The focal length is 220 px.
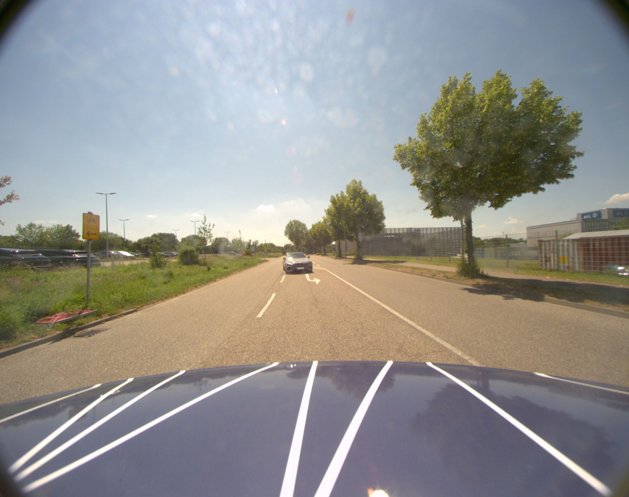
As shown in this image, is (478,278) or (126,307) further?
(478,278)

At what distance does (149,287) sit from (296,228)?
56.4 meters

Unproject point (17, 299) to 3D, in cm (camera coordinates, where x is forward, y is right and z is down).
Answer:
(614, -830, 135)

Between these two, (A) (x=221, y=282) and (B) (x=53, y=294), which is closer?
(B) (x=53, y=294)

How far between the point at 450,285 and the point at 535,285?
3.07 metres

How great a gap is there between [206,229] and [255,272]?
6.78 m

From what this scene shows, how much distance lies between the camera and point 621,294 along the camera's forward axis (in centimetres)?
665

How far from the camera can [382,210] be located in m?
22.7

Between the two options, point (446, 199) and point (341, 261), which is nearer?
point (446, 199)

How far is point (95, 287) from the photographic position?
8.57m

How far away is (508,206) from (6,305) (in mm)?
15909

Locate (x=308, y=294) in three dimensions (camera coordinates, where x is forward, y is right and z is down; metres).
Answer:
(8.46, -0.28, 1.65)

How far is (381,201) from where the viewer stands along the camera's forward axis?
79.8 feet

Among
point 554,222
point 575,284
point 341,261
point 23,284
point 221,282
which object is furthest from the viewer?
point 554,222

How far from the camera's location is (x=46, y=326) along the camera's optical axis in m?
4.69

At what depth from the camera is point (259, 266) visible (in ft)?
81.4

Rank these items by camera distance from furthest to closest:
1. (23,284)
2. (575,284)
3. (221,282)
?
(221,282) > (575,284) > (23,284)

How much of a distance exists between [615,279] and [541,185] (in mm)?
6050

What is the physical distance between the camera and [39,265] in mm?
10372

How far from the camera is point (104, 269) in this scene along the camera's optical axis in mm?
12610

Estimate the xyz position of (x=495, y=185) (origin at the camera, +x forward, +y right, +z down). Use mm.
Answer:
(7839, 6370, -2324)

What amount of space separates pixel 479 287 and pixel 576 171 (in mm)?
4010

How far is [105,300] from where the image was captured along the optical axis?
669cm
